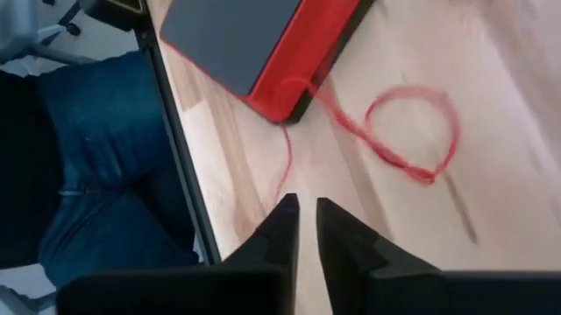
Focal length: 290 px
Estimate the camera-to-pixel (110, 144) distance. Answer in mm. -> 558
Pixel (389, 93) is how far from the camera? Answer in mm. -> 176
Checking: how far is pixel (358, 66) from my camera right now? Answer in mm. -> 185
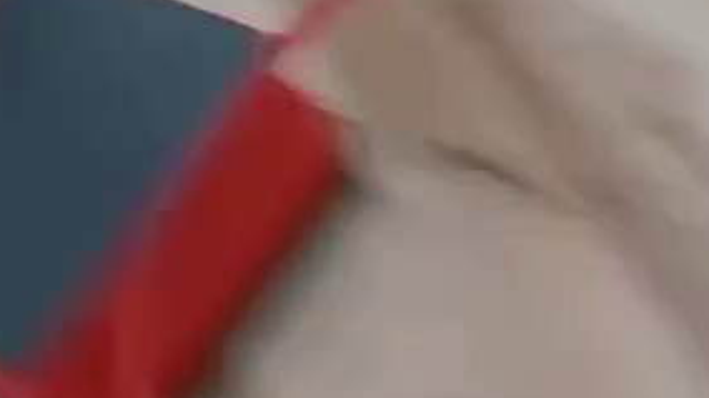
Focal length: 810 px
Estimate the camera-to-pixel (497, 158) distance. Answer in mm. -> 220
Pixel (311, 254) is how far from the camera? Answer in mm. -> 213
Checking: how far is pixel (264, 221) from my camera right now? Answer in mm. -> 194
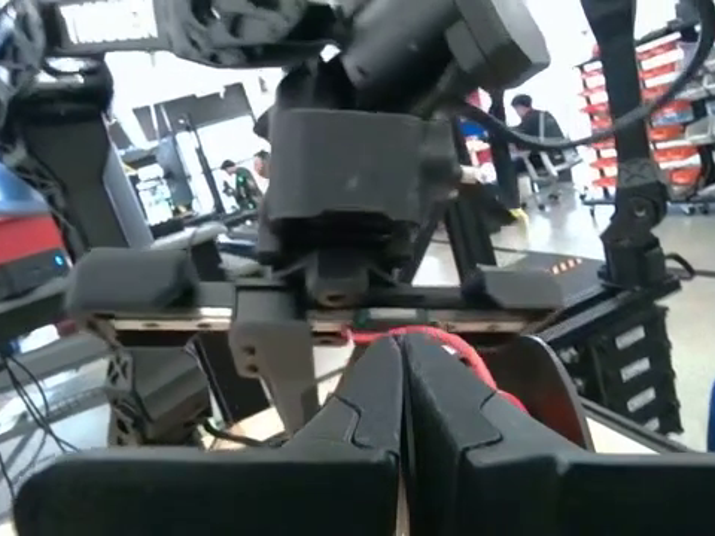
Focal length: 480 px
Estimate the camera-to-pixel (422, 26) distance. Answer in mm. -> 178
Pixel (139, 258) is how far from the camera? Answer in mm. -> 175
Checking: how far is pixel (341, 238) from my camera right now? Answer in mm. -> 177
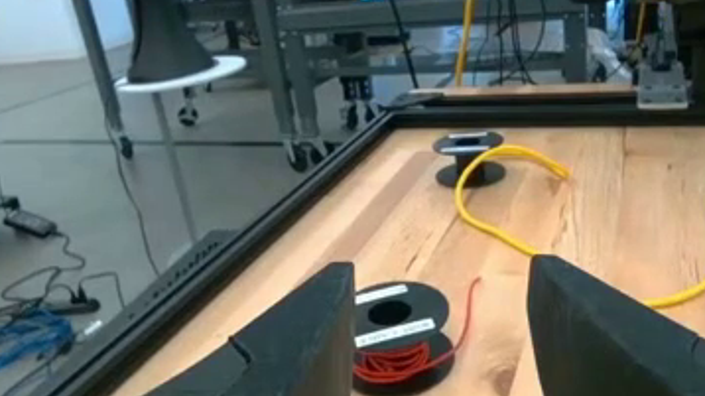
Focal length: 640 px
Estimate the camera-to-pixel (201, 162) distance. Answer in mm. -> 3215
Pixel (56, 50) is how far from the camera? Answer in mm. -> 5514
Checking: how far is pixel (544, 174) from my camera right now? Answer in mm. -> 594
